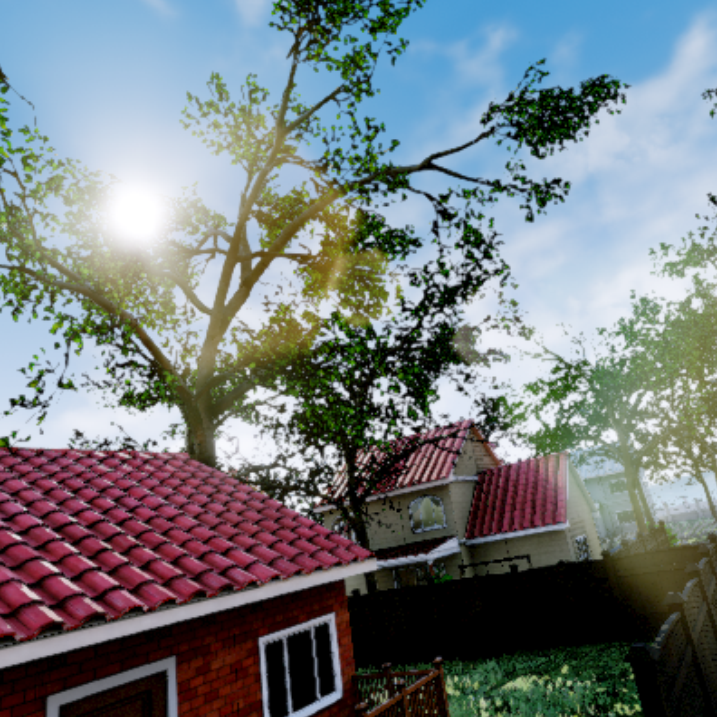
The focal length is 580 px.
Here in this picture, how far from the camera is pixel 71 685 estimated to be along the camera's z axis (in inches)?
307

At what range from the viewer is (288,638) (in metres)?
10.8

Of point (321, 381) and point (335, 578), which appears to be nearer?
point (335, 578)

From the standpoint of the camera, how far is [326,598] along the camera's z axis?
11796 millimetres

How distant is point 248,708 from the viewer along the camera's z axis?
972 centimetres

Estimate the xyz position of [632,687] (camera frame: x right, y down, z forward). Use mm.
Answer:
(6216, 7307, 13018)

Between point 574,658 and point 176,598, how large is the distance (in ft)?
40.5

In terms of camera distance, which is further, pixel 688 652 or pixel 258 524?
pixel 258 524

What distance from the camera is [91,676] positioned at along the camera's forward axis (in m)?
8.01

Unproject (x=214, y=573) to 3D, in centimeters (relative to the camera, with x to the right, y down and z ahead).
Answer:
(-210, 321, 947)

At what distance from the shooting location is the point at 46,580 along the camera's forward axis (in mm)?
8022

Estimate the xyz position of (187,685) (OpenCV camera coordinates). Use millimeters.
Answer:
(-2326, 4564, 8999)

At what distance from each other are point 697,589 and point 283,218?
77.5 ft

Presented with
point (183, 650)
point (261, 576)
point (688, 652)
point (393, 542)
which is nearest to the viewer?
point (688, 652)

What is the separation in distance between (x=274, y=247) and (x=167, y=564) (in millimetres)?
17220

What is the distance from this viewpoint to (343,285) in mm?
24868

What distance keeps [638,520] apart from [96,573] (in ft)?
92.9

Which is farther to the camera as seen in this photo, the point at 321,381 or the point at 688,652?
the point at 321,381

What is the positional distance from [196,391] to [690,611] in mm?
18271

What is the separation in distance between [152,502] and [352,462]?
13252mm

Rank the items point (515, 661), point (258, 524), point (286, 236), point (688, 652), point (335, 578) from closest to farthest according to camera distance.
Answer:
point (688, 652), point (335, 578), point (258, 524), point (515, 661), point (286, 236)

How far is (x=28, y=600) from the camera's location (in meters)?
7.40

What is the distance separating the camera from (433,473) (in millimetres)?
30095
